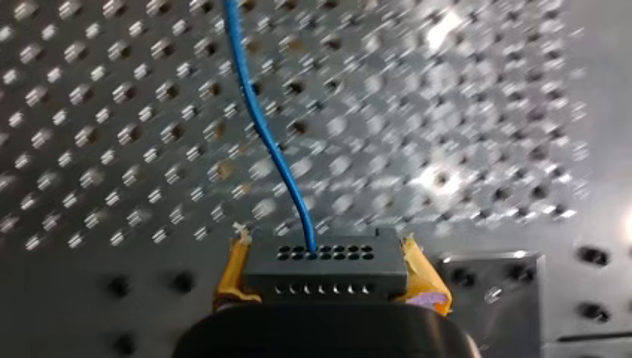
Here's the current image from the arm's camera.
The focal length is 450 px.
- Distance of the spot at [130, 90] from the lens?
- Approximately 21.4 centimeters.
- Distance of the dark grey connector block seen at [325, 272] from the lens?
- Approximately 11.2 centimeters.
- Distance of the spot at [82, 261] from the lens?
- Approximately 21.9 centimeters.
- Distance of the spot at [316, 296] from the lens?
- Approximately 11.4 centimeters.
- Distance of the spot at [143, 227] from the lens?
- Approximately 21.9 centimeters.
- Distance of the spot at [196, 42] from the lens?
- Approximately 21.4 centimeters.
